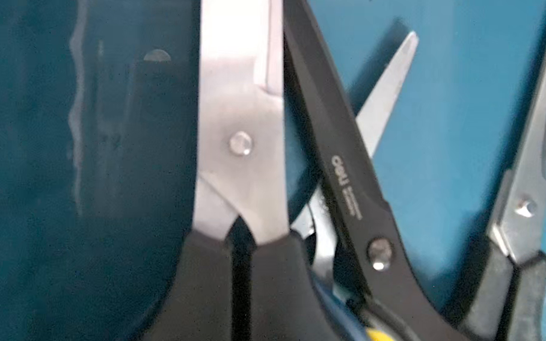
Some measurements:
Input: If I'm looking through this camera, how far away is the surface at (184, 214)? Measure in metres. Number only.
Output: 0.112
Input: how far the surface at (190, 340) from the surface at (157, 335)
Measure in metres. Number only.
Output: 0.007
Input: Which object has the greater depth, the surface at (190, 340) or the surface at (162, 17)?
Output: surface at (162, 17)
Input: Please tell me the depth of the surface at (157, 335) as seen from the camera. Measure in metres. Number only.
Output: 0.077
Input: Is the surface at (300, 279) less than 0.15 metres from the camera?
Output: yes
